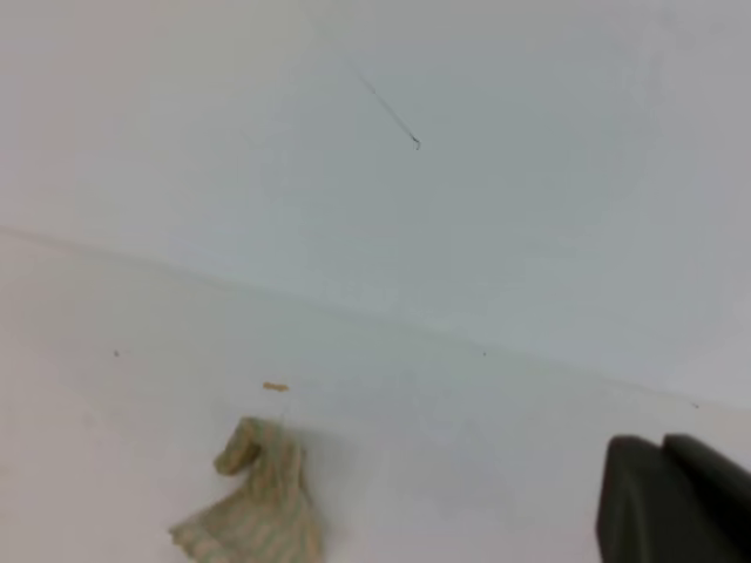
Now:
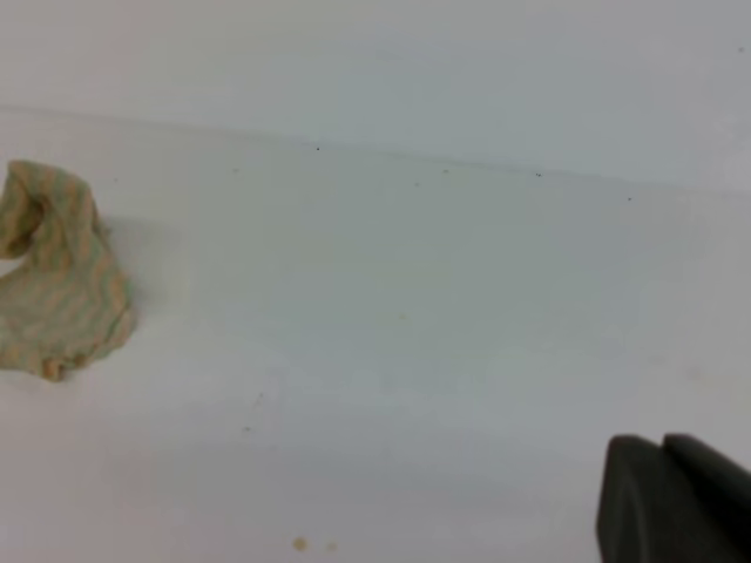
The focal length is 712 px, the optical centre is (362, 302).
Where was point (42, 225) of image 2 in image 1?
[258, 460]
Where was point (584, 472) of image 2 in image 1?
out of view
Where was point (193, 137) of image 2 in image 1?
[376, 364]
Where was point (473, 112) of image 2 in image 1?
[631, 368]
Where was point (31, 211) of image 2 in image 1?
[251, 449]
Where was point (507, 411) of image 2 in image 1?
out of view
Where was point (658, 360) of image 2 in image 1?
out of view
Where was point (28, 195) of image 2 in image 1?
[251, 442]
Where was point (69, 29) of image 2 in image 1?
[286, 253]
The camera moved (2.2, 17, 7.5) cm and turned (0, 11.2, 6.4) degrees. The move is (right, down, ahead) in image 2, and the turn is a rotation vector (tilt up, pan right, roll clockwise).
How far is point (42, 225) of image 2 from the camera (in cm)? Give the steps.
Same point in image 1: (258, 460)
Lens distortion: small
With the camera's turn undone = (258, 460) rotated by (0, -11.2, -6.4) degrees = (130, 487)
Parallax in y = 487 - 225 = 262 px
Pixels from centre = 487 - 302 = 185 px
Depth = (focal length * move down - pixels from centre * move ahead) / parallax = (712 * 17 - 185 * 7.5) / 262 = (12104 - 1387.5) / 262 = 10716.5 / 262 = 40.9 cm
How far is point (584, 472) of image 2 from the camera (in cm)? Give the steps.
Same point in image 1: out of view, so can't triangulate
Depth ≈ 30.8 cm
